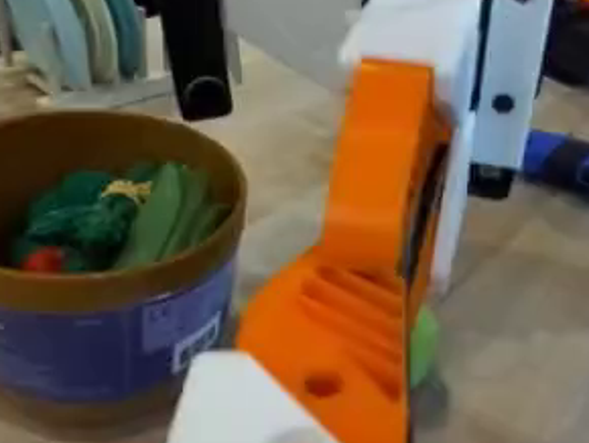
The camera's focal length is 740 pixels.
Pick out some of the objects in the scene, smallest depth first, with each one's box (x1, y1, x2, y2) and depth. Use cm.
1. red toy vegetable: [20, 246, 65, 272], 31.4 cm
2. green toy vegetable: [10, 163, 156, 272], 31.6 cm
3. green toy vegetable: [112, 163, 183, 270], 32.4 cm
4. green toy vegetable: [191, 203, 230, 246], 33.8 cm
5. green toy vegetable: [160, 171, 207, 258], 34.0 cm
6. green toy vegetable: [408, 307, 439, 388], 39.4 cm

